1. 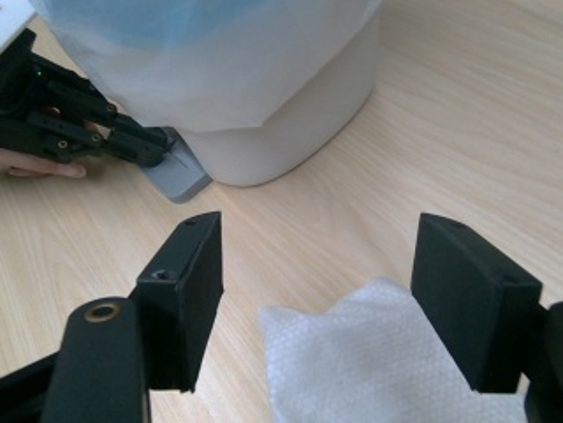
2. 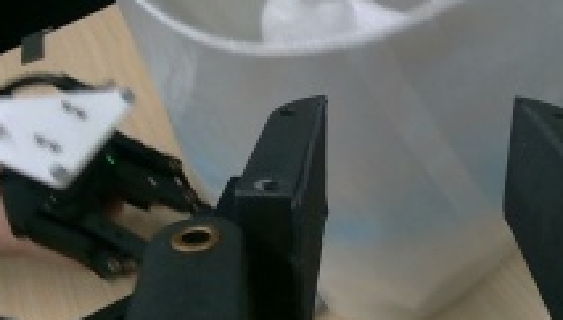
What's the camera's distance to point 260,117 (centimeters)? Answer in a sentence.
Point 260,117 has a depth from the camera of 18.7 cm.
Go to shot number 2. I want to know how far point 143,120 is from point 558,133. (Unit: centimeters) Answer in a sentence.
A straight line from point 143,120 to point 558,133 would be 45.7 cm long.
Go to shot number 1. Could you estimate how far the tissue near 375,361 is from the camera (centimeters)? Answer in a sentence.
The depth of the tissue near 375,361 is 19.5 cm.
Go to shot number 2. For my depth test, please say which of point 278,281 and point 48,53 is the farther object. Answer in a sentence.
Comparing how far point 278,281 and point 48,53 are from the camera, the farther is point 48,53.
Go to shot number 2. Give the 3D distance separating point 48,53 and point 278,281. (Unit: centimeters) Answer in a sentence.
The estimated distance from point 278,281 to point 48,53 is 58.1 cm.
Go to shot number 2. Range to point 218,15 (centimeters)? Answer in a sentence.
Along the camera's viewing axis, point 218,15 is 29.1 cm out.
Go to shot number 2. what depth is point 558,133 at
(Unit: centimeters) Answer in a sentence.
Point 558,133 appears at a camera distance of 8.2 cm.
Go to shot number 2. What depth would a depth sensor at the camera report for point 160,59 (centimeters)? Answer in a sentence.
Point 160,59 has a depth from the camera of 20.3 cm.
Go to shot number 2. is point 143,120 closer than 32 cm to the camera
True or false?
False.
